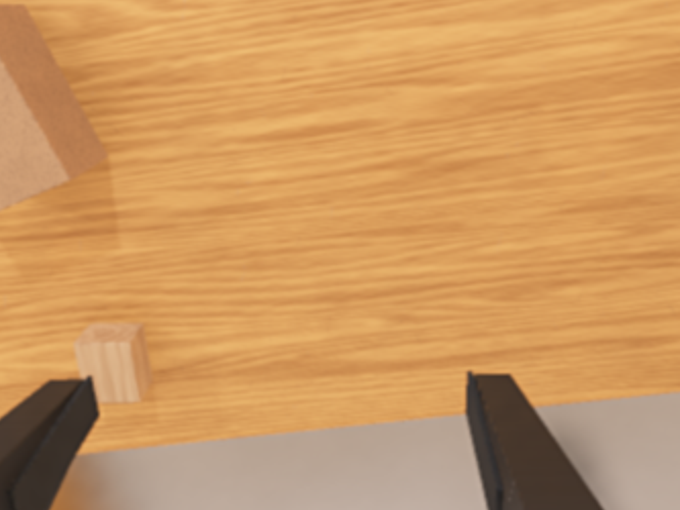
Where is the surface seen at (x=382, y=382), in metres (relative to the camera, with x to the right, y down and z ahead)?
(0.033, 0.098, 0.514)

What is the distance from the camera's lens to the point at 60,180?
40.0 centimetres

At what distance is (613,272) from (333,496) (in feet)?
1.537

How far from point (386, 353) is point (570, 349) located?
0.136 m

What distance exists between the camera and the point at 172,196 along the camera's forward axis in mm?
468

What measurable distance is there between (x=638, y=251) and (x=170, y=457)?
27.09 inches

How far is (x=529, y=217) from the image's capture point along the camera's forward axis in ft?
1.516

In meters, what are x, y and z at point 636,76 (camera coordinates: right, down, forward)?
(0.187, -0.113, 0.426)

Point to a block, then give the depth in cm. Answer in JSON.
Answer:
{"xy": [115, 360], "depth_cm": 47.9}

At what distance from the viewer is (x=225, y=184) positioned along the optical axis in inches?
18.23

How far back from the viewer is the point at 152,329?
50.6 centimetres

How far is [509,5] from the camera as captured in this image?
1.358ft

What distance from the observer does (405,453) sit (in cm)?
85.0

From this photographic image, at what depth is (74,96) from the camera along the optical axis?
44.3 centimetres
